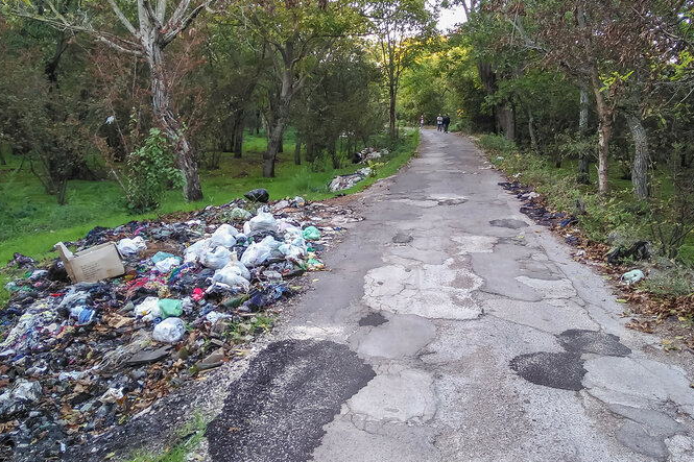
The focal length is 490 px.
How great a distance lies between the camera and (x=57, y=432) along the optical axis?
3.84m

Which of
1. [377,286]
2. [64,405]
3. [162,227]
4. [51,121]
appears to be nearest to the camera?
[64,405]

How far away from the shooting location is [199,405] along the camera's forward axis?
380 centimetres

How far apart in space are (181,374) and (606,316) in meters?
4.23

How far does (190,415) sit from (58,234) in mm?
8757

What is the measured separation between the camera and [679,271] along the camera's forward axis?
18.2 feet

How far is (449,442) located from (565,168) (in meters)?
18.6

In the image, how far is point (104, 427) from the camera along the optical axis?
384 cm

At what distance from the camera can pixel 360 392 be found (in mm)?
3847

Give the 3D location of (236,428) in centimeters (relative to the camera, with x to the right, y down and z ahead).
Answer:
(-76, 136, 350)

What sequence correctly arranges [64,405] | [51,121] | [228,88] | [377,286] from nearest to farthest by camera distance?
[64,405] → [377,286] → [51,121] → [228,88]

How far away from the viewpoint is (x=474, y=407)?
3.60 meters

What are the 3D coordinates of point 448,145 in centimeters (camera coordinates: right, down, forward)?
(565, -477, 2684)

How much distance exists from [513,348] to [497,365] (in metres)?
0.36

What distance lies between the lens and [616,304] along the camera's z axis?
17.7 feet

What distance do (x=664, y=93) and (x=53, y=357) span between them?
10040mm

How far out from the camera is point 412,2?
19947mm

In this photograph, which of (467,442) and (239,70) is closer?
(467,442)

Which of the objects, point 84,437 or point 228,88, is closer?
point 84,437

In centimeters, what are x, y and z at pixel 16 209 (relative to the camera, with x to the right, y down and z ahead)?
(-952, -65, 1470)

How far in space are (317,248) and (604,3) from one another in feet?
20.5

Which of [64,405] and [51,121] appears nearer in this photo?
[64,405]

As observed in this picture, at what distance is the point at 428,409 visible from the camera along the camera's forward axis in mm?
3603
